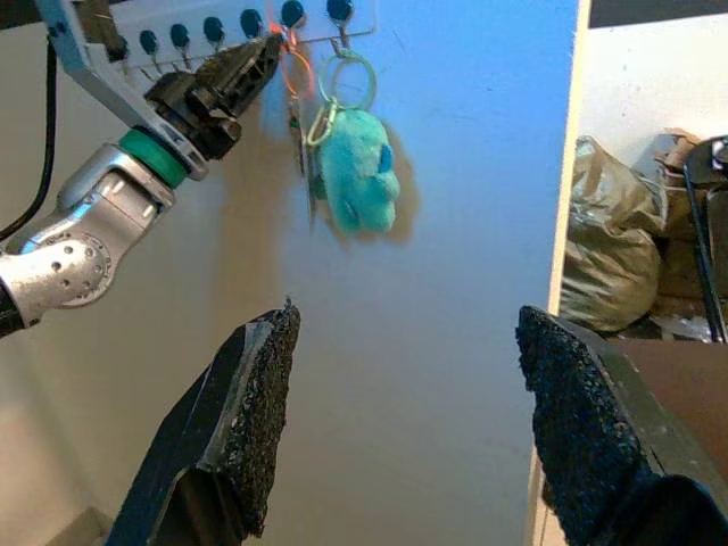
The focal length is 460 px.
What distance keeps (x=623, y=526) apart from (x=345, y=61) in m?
0.340

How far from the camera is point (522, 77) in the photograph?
0.297m

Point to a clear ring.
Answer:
(347, 82)

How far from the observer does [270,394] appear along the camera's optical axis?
3.54 inches

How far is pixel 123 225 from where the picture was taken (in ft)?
0.959

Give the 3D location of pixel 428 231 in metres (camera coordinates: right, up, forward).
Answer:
(0.050, 0.028, 0.361)

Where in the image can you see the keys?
[309, 159]

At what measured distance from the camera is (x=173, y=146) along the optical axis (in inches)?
11.49

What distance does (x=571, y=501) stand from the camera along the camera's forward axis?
0.082 m

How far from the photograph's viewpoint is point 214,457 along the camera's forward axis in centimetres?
6.8

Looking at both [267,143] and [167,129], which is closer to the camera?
[167,129]

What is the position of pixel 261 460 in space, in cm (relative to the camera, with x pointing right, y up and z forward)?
(-1.9, -3.5, 8.3)

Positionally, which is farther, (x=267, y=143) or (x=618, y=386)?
(x=267, y=143)

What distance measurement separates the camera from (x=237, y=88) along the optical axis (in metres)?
0.312

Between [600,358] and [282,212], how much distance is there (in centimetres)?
35.7

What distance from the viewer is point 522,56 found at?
0.293 metres

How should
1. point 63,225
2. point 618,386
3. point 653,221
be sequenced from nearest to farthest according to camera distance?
point 618,386, point 63,225, point 653,221

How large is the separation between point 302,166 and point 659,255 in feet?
3.143

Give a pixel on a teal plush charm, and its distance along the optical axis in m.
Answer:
[354, 172], 0.339 m

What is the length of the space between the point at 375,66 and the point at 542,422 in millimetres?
300
